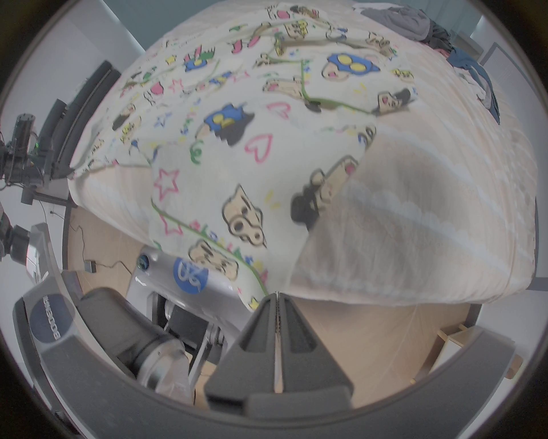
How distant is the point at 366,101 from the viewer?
0.100 meters

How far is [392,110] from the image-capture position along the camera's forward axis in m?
0.106

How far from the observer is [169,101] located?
5.01 inches

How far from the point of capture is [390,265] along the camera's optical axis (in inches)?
4.12

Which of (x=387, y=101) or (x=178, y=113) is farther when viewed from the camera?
(x=178, y=113)

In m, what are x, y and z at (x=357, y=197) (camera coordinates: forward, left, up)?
(0.106, -0.066, 0.017)

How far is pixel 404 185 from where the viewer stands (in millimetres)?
99

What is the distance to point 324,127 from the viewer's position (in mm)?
101

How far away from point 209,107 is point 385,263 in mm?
216

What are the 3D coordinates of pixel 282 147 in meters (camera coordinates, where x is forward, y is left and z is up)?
(0.095, -0.006, 0.049)

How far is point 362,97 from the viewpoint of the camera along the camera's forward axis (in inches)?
3.86

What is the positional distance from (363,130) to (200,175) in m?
0.133

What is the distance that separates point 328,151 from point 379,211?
0.065 metres

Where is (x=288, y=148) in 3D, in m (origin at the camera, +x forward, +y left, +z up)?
(0.095, -0.010, 0.049)

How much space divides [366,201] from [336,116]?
0.078m

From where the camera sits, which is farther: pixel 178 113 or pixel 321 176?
pixel 178 113

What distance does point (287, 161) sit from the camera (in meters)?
0.095

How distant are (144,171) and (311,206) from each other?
0.182 m

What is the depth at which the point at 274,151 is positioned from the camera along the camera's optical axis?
96 mm
